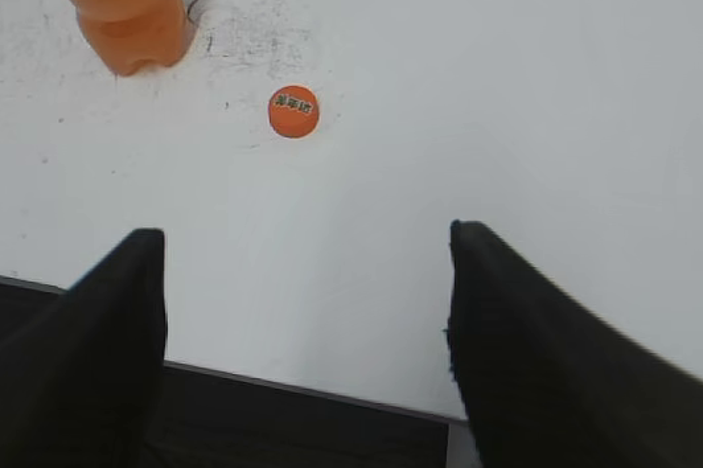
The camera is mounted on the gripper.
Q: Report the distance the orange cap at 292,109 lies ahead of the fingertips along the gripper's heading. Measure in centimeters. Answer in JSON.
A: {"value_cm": 23.6}
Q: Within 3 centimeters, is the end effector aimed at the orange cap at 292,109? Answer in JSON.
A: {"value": false}
